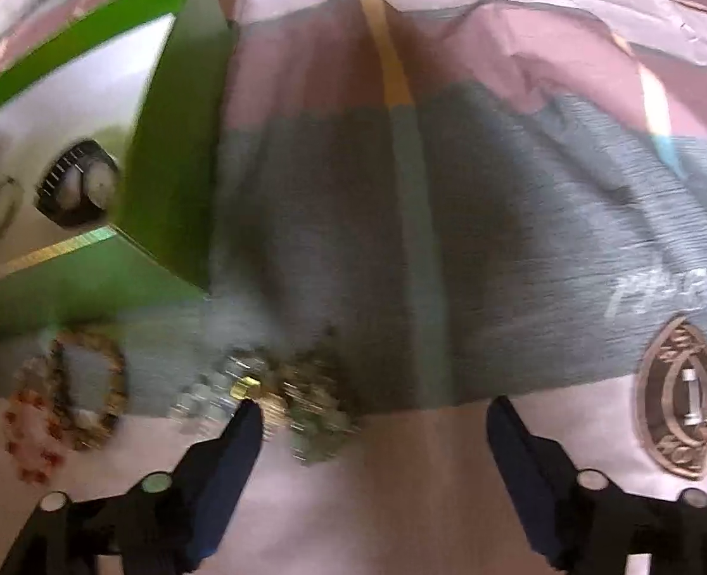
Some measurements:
Operator: Camera distance of pixel (696, 329)? Tell me briefly.
Robot: Judging by eye, pixel (696, 329) is 0.135 metres from the camera.
Operator: Tell me the distance from the viewpoint to pixel (537, 220). Use a full sentence.
Robot: The distance between the camera and pixel (537, 220) comes out to 0.162 metres.
Operator: Measure the straight-line distance from pixel (696, 329) to pixel (379, 407). Tell me briefly.
Robot: The estimated distance from pixel (379, 407) to pixel (696, 329) is 0.161 metres.
Operator: How far from the camera would you say pixel (576, 36) is? Tell me briefly.
Robot: The range from the camera to pixel (576, 36) is 0.190 metres.
Operator: Estimate the true distance between pixel (650, 111) and pixel (314, 432). Use a full sentence.
Robot: Taking depth into account, pixel (650, 111) and pixel (314, 432) are 0.268 metres apart.
Operator: From where this photo was taken, how far away is pixel (540, 155)? Tell me briefly.
Robot: Pixel (540, 155) is at a depth of 0.158 metres.
Operator: how far pixel (537, 220) from pixel (576, 36)
Tell me briefly.
Robot: As the crow flies, pixel (537, 220) to pixel (576, 36) is 0.156 metres.
